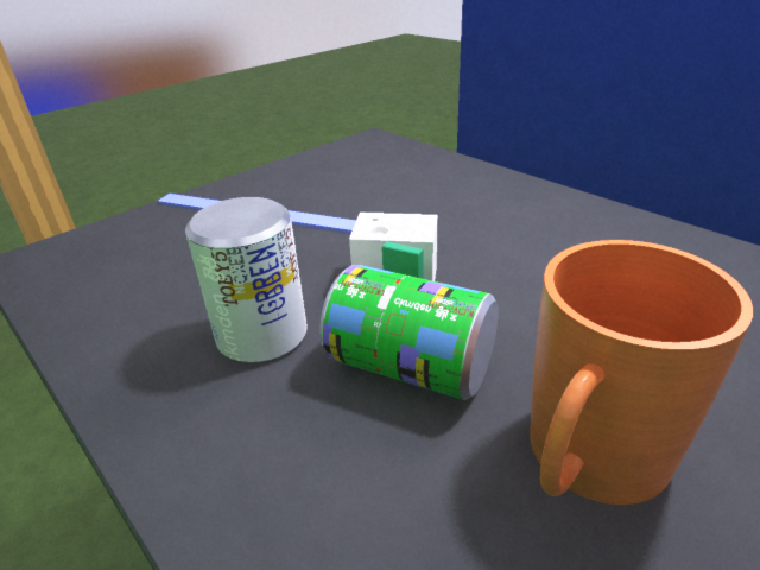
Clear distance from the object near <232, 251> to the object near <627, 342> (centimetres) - 18 cm
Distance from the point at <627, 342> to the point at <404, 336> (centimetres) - 15 cm
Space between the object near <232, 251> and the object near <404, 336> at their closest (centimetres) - 3 cm
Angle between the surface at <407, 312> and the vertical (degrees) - 57°
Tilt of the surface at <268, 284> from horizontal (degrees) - 90°
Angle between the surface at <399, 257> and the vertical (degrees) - 1°
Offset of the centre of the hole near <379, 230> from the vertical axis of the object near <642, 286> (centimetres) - 23 cm
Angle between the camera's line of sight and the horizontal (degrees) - 34°
